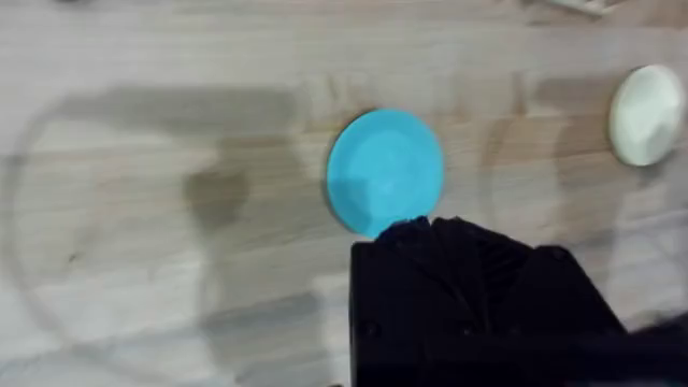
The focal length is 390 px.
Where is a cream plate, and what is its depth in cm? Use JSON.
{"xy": [647, 114], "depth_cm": 45.9}
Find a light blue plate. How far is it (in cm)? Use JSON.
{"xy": [384, 171], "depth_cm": 35.3}
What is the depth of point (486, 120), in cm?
38.8
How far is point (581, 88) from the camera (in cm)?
42.6
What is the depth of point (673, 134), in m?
0.477
